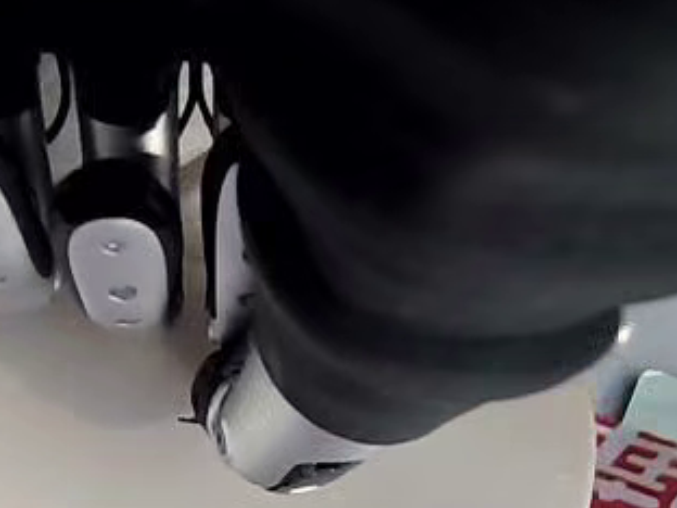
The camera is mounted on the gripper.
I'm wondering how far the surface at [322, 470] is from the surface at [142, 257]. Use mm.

46 millimetres

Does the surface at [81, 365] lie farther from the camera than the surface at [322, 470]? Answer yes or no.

Yes

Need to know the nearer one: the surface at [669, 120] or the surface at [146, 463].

The surface at [669, 120]

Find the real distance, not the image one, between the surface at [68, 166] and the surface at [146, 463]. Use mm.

61 millimetres

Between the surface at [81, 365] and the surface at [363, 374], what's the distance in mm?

78 millimetres

